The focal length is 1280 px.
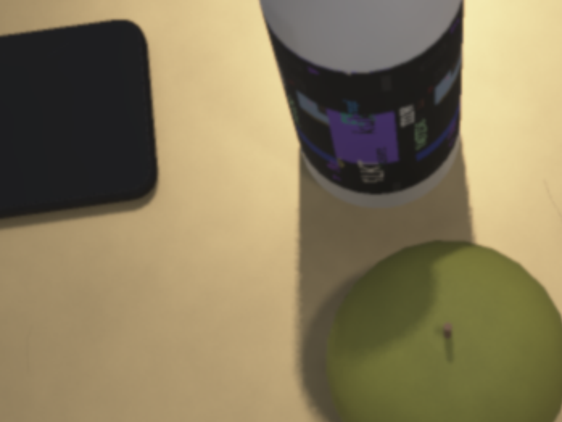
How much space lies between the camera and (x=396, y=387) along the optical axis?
0.389 meters

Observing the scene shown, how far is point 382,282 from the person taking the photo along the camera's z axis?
1.328ft

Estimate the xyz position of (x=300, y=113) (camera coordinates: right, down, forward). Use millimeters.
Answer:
(7, -32, 427)

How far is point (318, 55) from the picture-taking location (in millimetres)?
368

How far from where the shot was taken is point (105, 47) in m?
0.509

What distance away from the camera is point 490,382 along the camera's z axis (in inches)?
15.12

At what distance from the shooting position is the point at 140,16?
0.521 metres

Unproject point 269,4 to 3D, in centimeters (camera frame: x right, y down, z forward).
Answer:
(-0.3, -5.8, 36.0)

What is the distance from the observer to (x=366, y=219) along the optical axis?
48.1 centimetres

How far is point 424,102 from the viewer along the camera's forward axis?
404 millimetres

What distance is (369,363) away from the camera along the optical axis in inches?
15.51
